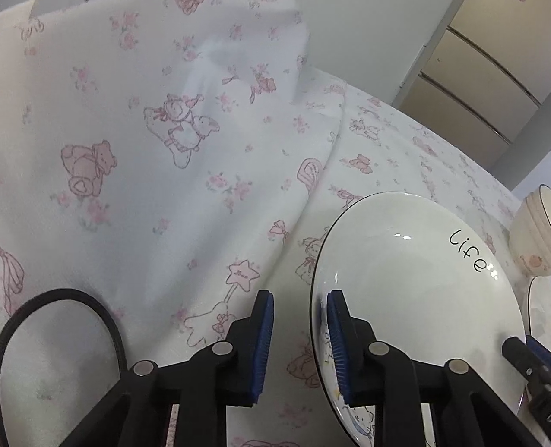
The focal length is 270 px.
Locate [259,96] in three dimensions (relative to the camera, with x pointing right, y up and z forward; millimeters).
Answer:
(-14, 94, 182)

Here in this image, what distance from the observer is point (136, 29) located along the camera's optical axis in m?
0.109

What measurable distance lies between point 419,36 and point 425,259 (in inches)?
59.94

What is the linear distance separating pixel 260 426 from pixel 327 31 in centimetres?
172.4

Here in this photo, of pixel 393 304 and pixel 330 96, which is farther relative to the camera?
pixel 330 96

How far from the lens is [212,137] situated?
0.157m

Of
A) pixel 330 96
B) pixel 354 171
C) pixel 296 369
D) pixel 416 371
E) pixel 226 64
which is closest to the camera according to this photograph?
pixel 416 371

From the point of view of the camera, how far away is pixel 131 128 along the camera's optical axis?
116 millimetres

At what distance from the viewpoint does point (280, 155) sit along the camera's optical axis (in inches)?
7.40

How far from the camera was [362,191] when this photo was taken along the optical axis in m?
0.224

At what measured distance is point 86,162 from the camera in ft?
0.306

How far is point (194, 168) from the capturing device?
144 millimetres

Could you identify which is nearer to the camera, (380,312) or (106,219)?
(106,219)

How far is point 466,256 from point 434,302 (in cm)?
6.0

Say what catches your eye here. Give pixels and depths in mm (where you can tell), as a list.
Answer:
- fridge (507,54)
- tablecloth (149,153): 124 mm

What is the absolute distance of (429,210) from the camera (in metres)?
0.191

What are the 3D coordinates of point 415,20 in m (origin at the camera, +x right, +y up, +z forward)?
(0.727, 1.129, 0.979)

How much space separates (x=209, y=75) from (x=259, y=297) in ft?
0.493
